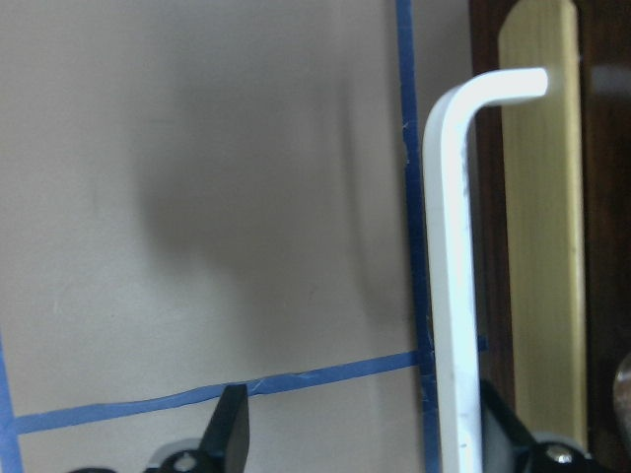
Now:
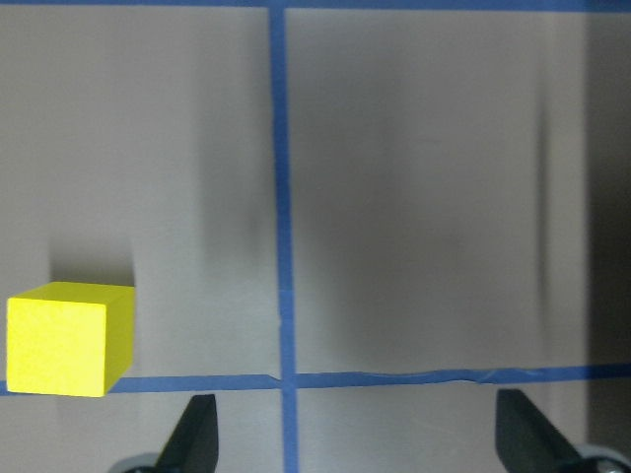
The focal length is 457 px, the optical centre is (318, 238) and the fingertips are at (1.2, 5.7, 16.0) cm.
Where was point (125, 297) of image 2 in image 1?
out of view
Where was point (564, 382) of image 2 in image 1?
[343, 381]
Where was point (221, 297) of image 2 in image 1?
out of view
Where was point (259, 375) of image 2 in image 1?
out of view
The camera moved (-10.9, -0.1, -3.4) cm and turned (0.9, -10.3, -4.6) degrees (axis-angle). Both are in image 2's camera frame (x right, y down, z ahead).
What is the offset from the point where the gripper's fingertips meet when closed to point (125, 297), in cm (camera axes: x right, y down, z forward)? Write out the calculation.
Match in image 1: out of view, so can't triangulate
Depth by eye: about 27.4 cm
Right of the camera = (x - centre x) * depth / focal length = (125 - 318) * 27.4 / 457 = -11.6 cm
Down from the camera = (y - centre y) * depth / focal length = (297 - 238) * 27.4 / 457 = 3.5 cm
From the fingertips = (right, down, depth) - fingertips = (-11.6, 3.5, 27.4) - (1.2, 5.7, 16.0) = (-12.8, -2.2, 11.4) cm
Between the fingers? no
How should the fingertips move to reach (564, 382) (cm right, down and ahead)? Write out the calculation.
Match in image 1: (343, 381)
Lens distortion: small
With the camera's turn undone = (343, 381) rotated by (-0.9, 10.3, 4.6) degrees = (415, 397)
Disparity in x = 415 - 564 = -149 px
Pixels from centre = 415 - 318 = 97 px
Depth = (focal length * move right - pixels from centre * move ahead) / disparity = (457 * (-10.9) - 97 * (-3.4)) / (-149) = (-4981.3 - (-329.8)) / (-149) = -4651.5 / (-149) = 31.2 cm
Right of the camera = (x - centre x) * depth / focal length = (564 - 318) * 31.2 / 457 = 16.8 cm
Down from the camera = (y - centre y) * depth / focal length = (382 - 238) * 31.2 / 457 = 9.8 cm
From the fingertips = (right, down, depth) - fingertips = (16.8, 9.8, 31.2) - (1.2, 5.7, 16.0) = (15.6, 4.1, 15.2) cm
Between the fingers? no
